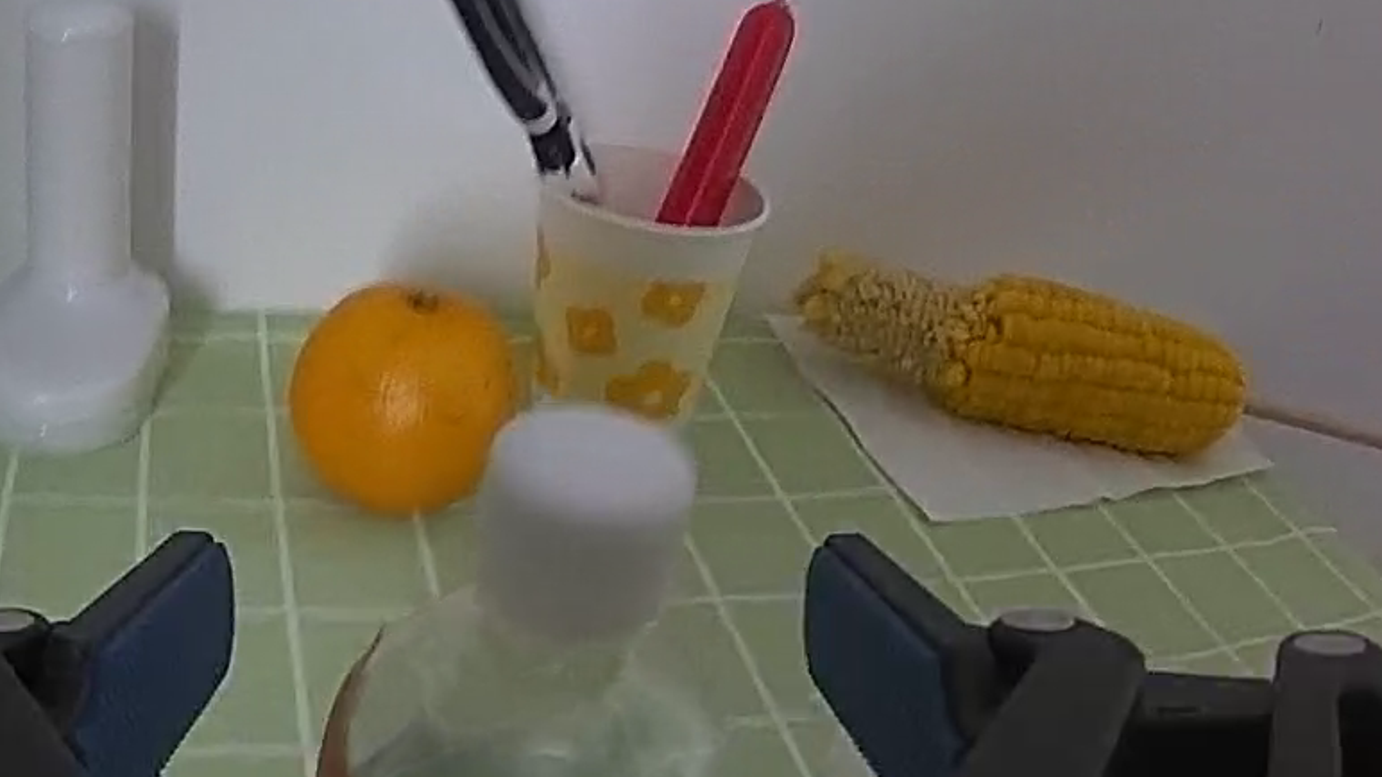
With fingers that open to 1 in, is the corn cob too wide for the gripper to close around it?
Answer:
yes
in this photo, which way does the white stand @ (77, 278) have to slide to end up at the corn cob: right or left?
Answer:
right
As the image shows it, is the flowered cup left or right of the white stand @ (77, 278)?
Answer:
right
